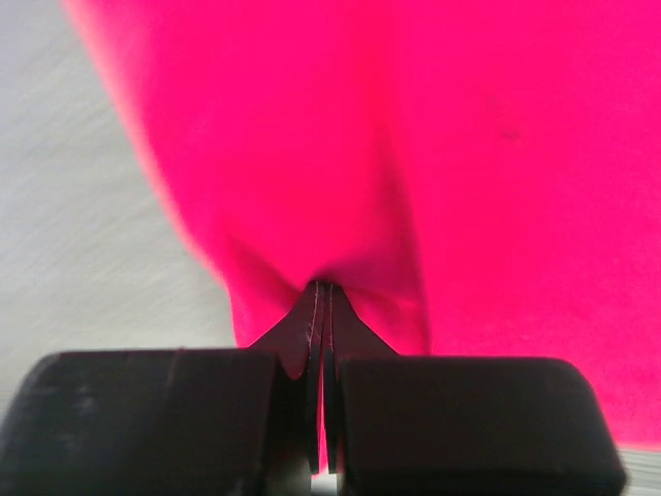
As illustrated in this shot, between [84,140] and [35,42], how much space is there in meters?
0.04

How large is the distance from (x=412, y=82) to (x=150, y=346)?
162 millimetres

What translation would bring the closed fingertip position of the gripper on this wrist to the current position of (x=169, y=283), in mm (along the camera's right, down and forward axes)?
(-66, -3, 22)

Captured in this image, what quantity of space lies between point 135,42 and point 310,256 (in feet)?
0.30

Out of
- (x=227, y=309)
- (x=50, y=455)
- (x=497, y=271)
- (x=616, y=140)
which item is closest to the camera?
(x=50, y=455)

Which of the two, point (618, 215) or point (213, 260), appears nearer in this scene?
point (618, 215)

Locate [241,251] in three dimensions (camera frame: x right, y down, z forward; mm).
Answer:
(-33, 1, 146)

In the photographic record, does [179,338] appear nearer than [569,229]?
No

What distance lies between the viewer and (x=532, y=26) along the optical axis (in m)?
0.11

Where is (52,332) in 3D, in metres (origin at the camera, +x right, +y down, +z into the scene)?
(-0.143, 0.043, 0.204)

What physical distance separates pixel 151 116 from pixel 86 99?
0.105 feet

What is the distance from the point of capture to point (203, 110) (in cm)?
13.4

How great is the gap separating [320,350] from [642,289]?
0.11 metres

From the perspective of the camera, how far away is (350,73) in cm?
12.3

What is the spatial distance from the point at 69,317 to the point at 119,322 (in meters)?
0.03

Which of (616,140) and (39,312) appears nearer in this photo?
(616,140)

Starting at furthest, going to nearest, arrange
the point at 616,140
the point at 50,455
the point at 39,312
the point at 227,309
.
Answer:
the point at 39,312, the point at 227,309, the point at 616,140, the point at 50,455

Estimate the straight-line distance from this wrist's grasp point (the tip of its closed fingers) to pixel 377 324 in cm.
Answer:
2.3

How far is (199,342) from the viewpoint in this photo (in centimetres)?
18.0

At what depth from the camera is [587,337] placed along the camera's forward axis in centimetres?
13.6

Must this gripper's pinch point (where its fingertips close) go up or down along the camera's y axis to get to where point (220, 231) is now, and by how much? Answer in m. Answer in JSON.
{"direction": "up", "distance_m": 0.023}

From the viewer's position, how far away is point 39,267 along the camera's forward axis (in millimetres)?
188

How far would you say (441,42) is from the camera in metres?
0.11

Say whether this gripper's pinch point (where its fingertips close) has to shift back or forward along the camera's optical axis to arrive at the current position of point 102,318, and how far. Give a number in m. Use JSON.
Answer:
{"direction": "forward", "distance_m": 0.042}

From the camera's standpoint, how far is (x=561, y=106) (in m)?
0.11

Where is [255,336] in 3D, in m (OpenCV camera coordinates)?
(-0.030, 0.034, 0.156)

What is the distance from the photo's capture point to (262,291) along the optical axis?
151 millimetres
